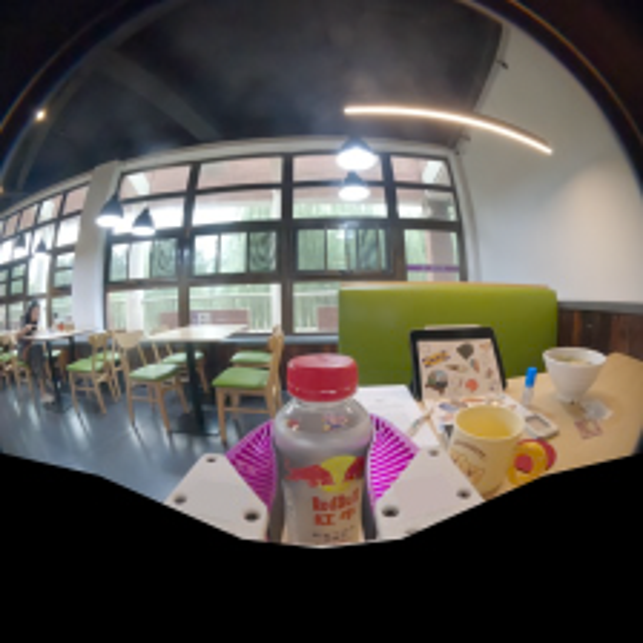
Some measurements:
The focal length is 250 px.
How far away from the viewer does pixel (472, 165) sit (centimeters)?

208

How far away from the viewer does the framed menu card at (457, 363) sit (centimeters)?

51

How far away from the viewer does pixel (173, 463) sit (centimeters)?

117

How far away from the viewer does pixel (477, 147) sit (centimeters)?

180

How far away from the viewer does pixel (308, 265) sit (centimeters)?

280

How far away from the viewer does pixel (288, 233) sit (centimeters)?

276

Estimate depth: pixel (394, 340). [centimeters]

107

